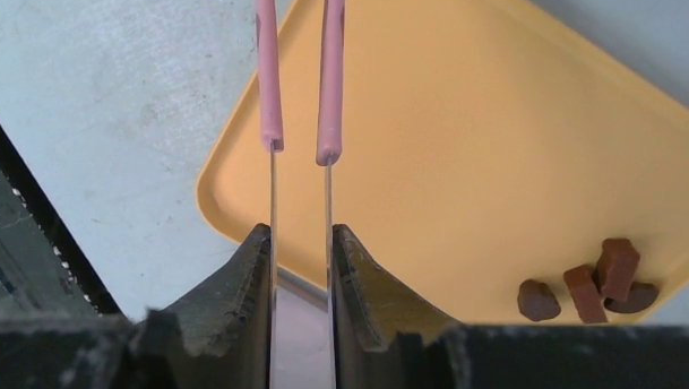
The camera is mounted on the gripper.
Prompt: what's the real distance the surface at 687,292 to the surface at 397,377
(Unit: inches)
Response: That's roughly 15.1 in.

Prompt: what's the real distance the surface at 551,313 to the surface at 137,5
(Unit: inches)
Response: That's roughly 13.1 in.

Prompt: what's the real distance the surface at 600,10 to the surface at 349,215
(Unit: inches)
Response: That's roughly 7.4 in.

Prompt: what is distance of the surface at 600,10 to the camera
(Unit: inches)
Response: That's 10.6 in.

Prompt: Estimate depth: the surface at 349,215. (Unit: inches)
Response: 13.1 in.

Prompt: Need the camera-distance difference: the surface at 551,313 minus the surface at 137,5. (Unit: inches)
Response: Around 2.9 in deeper.

Prompt: What's the range from the camera to the surface at 623,31 in inches?
Response: 10.8 in or so.

Prompt: Which is closer to the camera if you compare the surface at 687,292 and the surface at 397,377?
Response: The surface at 397,377 is in front.

